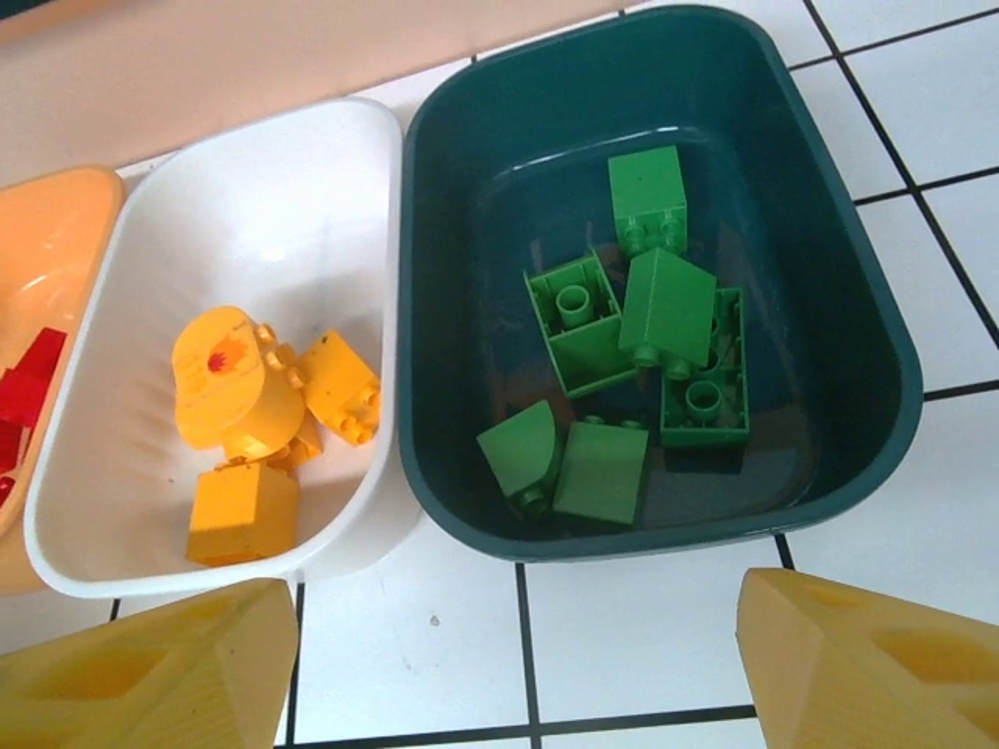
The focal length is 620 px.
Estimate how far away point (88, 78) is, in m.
0.408
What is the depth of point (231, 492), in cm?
26.2
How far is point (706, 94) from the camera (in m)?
0.299
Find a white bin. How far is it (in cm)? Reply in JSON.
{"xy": [281, 203], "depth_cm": 36.7}
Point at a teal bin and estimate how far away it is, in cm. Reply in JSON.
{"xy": [469, 203], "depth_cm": 33.2}
